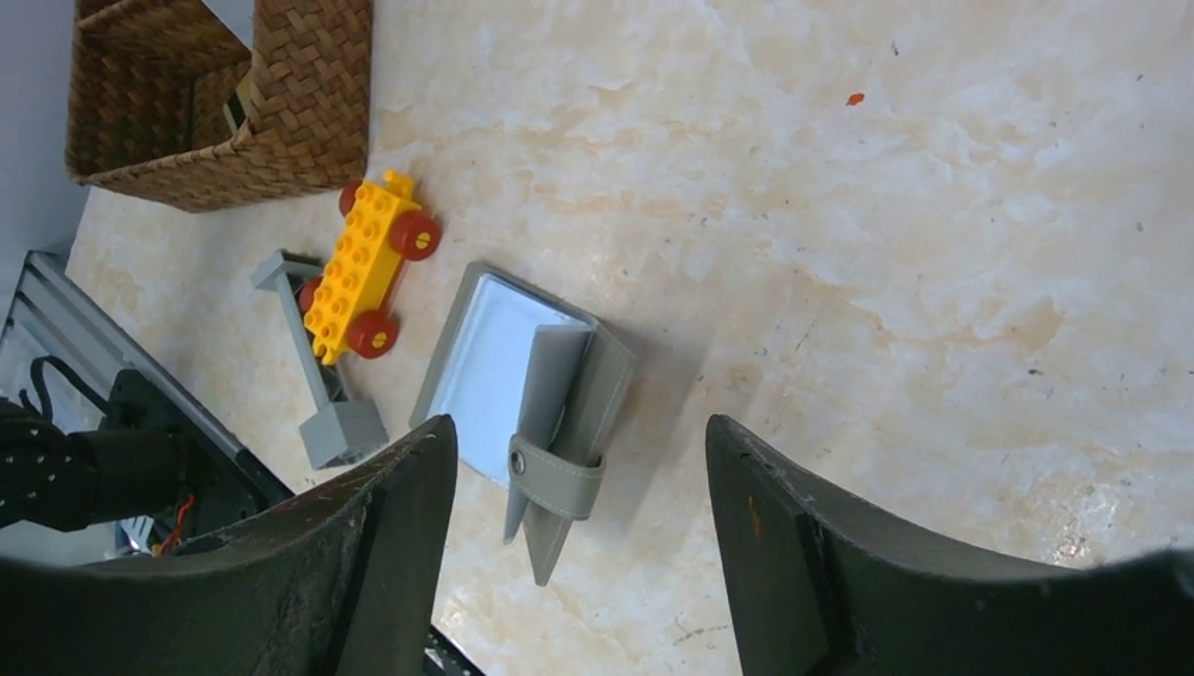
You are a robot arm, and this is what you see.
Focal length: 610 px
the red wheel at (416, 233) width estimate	2.7 cm.
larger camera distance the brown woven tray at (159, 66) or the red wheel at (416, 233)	The brown woven tray.
